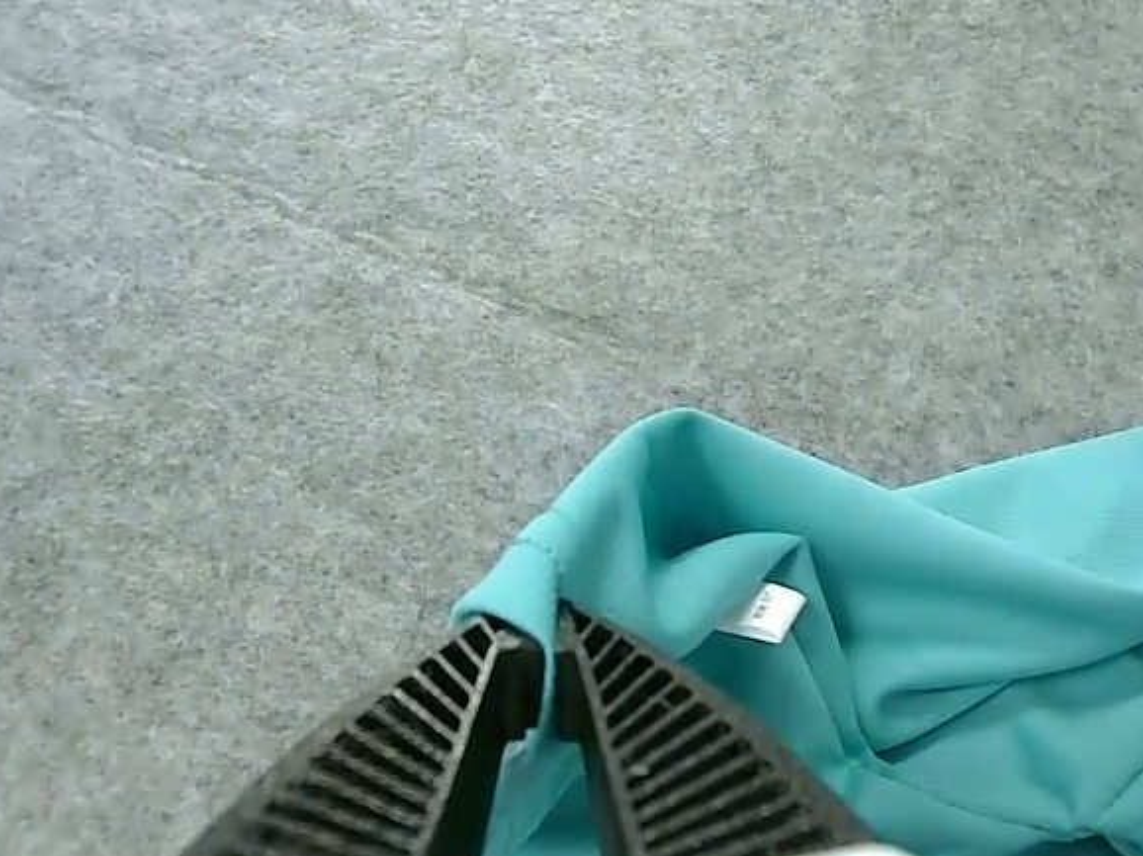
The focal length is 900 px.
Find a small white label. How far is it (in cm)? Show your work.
Pixel: (764, 615)
Opposite edges: (745, 637), (797, 591)
Span in pixels = sqrt((797 - 745)**2 + (637 - 591)**2) = 69 px
Real span ~ 1.4 cm
Distance from the camera = focal length * real span / span in pixels = 900 * 1.4 / 69 = 18.3 cm
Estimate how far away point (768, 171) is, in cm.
28.8
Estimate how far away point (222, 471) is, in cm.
24.7
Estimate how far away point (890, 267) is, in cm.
26.9
